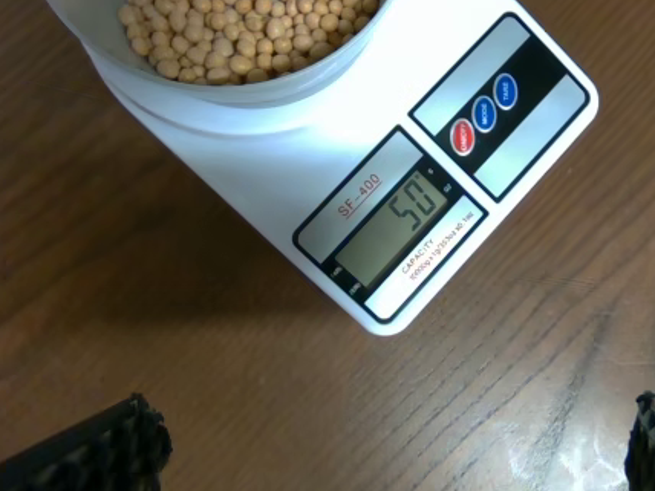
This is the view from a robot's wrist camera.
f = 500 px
<question>From the tips of the fingers, how far is it to the display at (413, 207)? I need it in mm.</question>
<answer>Right now, the display at (413, 207) is 131 mm from the gripper tips.</answer>
<question>What distance along the pointing axis separates the jaws from the scale at (375, 172)? I need it in mm.</question>
<answer>The remaining forward travel before the fingers are even with the scale at (375, 172) is 136 mm.</answer>
<question>Determine the vertical component, in the gripper camera image, of the scale at (375, 172)'s offset from the gripper's pointing line. I need it in mm.</question>
<answer>Measured in the wrist cam image, the scale at (375, 172)'s vertical distance from the end effector's aim line is 12 mm up.</answer>
<question>By how much, and which way, is the scale at (375, 172) off to the side of the gripper? I need it in mm.</question>
<answer>The side-to-side move that centers the gripper on the scale at (375, 172) is 11 mm left.</answer>
